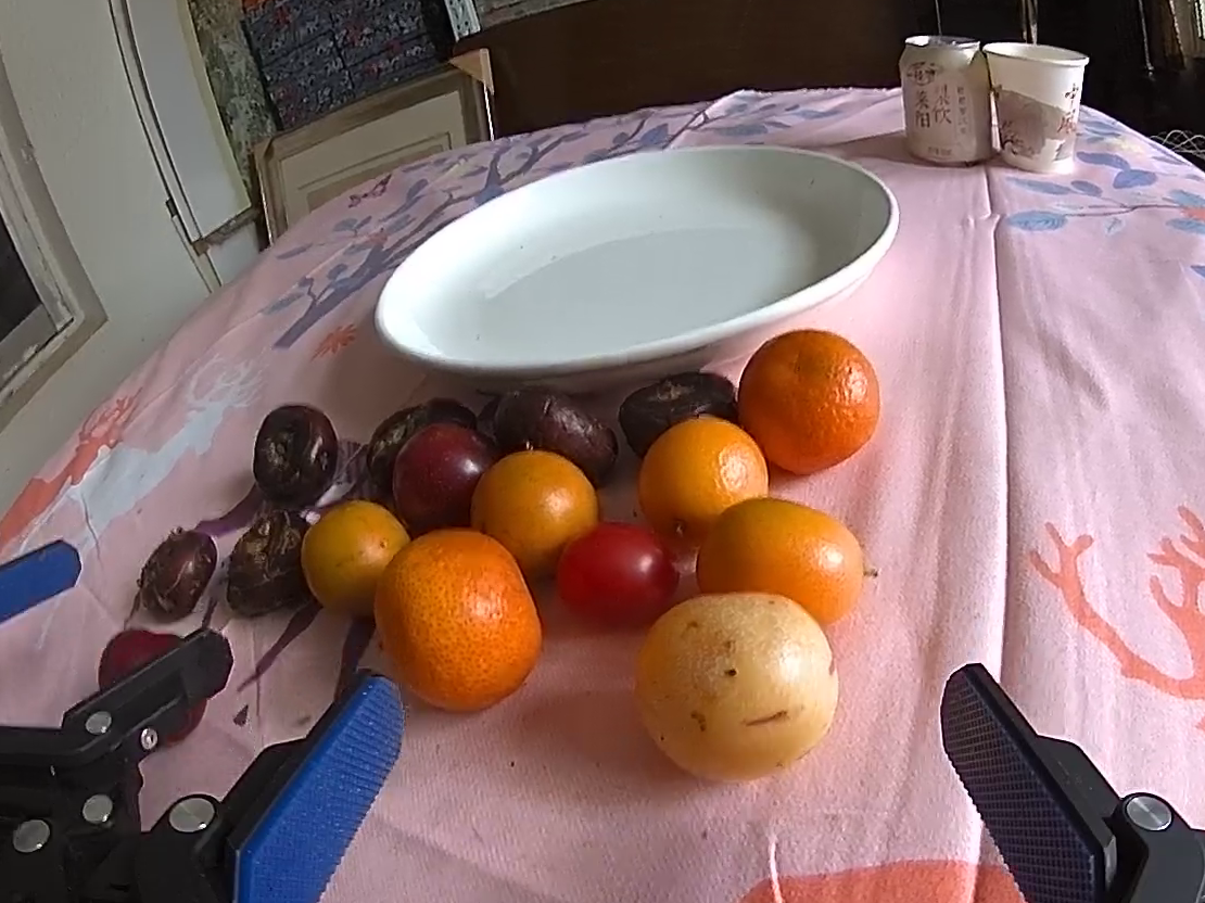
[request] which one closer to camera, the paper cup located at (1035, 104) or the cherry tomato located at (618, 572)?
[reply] cherry tomato
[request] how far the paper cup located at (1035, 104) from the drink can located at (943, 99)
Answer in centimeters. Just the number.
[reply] 6.4
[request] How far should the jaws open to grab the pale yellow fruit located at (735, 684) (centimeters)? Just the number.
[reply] 4.0
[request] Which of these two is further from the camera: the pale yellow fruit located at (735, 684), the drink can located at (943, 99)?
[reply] drink can
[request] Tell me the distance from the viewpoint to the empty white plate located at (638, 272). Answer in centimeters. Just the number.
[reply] 33.3
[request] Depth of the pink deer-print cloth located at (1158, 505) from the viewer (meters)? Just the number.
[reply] 0.165
